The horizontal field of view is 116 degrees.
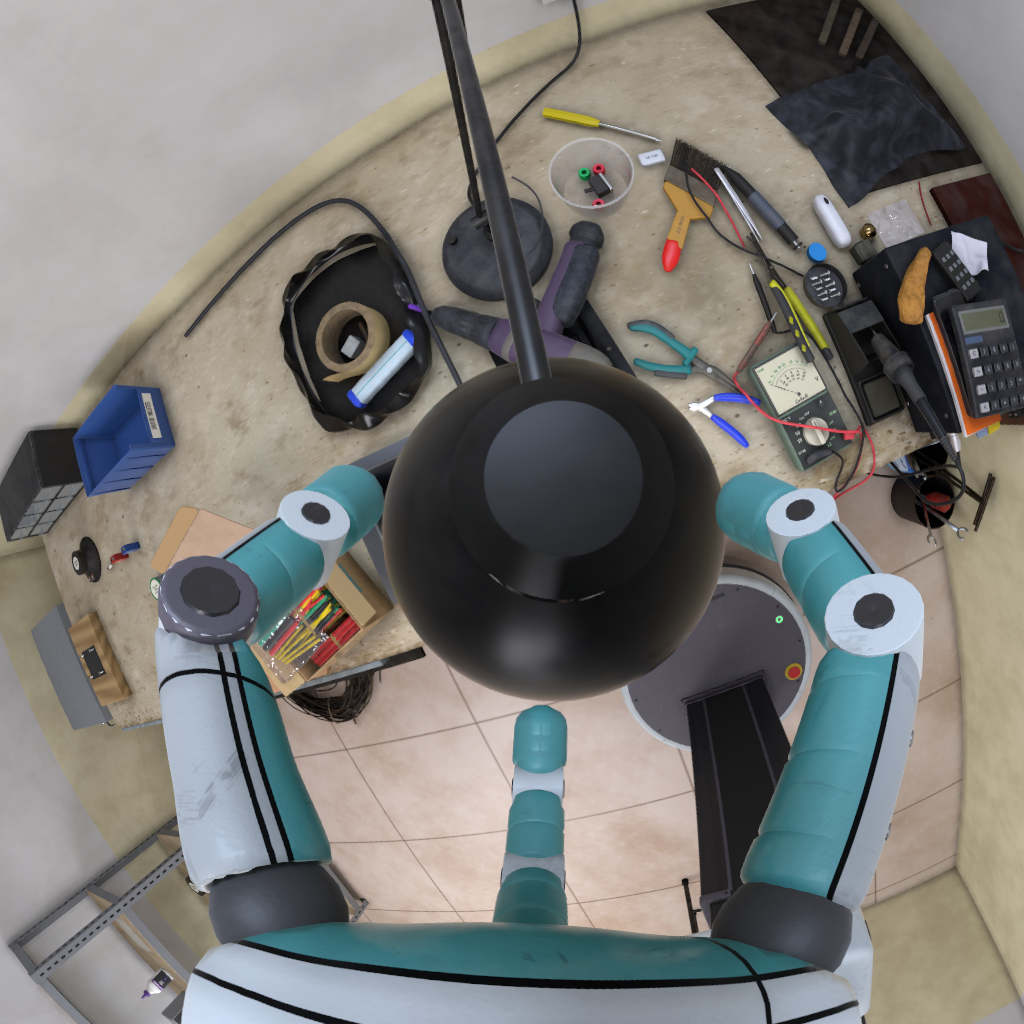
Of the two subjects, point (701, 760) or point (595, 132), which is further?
point (701, 760)

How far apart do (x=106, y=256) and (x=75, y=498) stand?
80.5 cm

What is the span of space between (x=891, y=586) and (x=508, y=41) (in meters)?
0.885

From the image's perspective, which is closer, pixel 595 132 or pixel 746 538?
pixel 746 538

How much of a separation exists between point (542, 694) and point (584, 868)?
1969mm

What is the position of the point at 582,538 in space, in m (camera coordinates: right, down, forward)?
(0.016, 0.006, 0.115)

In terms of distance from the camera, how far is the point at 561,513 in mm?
115

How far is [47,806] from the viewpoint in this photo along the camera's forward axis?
3.769 ft

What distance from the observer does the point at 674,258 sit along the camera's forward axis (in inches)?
24.08

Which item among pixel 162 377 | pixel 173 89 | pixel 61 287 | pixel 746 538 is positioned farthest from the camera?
pixel 162 377

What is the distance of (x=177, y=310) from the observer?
2.796ft

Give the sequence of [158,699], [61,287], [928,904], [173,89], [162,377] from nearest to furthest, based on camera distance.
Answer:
[173,89] < [61,287] < [162,377] < [158,699] < [928,904]

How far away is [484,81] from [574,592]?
2.920 ft

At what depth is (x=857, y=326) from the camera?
1.705 feet

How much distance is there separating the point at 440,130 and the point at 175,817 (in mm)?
2662

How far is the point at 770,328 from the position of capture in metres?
0.604

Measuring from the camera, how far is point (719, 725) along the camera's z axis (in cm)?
101.9

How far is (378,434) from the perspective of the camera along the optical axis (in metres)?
0.771

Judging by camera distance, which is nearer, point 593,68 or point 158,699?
point 593,68

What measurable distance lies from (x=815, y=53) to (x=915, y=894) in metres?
2.830

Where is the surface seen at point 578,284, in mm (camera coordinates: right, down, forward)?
(86, -294, 608)

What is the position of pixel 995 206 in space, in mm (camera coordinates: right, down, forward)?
(782, -494, 440)

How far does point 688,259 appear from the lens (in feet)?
2.024
